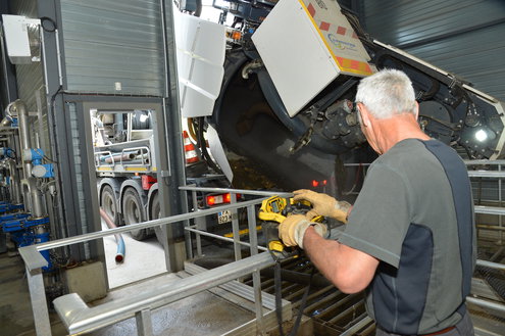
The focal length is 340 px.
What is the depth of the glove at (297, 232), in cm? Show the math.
Endpoints: (278, 231), (327, 231)
Actual span ~ 16.2 cm
Apparent span = 327 - 278 = 49 px
Depth = focal length * actual span / apparent span = 340 * 16.2 / 49 = 112.4 cm
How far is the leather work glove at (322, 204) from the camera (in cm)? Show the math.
Endpoints: (293, 197), (350, 211)
Actual span ~ 20.9 cm
Apparent span = sqrt((350 - 293)**2 + (211 - 197)**2) = 59 px
Depth = focal length * actual span / apparent span = 340 * 20.9 / 59 = 120.4 cm
